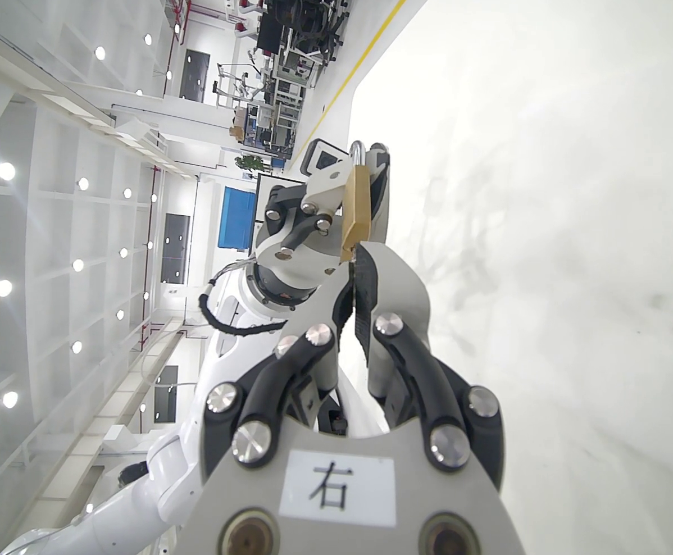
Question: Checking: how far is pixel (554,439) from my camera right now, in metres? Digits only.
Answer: 0.164

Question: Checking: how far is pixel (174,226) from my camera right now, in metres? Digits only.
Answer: 5.811

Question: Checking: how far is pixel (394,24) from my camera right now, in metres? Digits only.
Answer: 1.937

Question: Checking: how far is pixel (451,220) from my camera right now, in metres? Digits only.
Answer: 0.258

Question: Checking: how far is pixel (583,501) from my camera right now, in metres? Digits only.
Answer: 0.145

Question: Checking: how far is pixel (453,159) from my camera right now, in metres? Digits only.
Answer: 0.258

